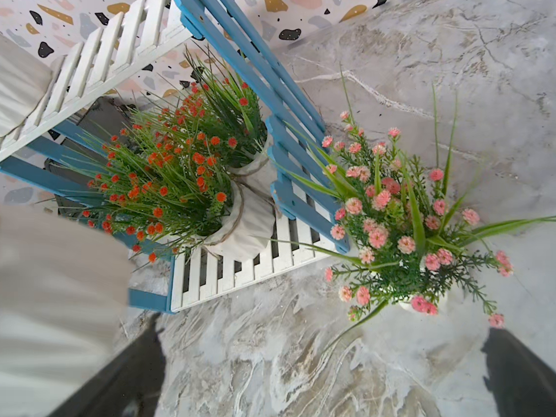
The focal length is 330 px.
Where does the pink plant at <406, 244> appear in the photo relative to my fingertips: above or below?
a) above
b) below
a
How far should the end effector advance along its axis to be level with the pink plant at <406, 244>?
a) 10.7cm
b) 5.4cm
a
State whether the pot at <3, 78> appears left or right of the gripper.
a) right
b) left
b
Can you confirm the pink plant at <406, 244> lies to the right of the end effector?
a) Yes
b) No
a
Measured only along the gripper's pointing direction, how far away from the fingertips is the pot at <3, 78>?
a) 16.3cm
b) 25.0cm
b
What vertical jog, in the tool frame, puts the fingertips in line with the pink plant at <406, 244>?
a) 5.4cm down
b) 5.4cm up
a
